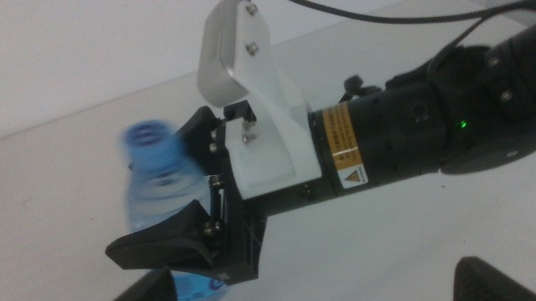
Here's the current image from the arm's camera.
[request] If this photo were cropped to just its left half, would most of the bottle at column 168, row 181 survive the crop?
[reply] yes
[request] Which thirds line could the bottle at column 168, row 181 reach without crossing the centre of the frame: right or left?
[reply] left
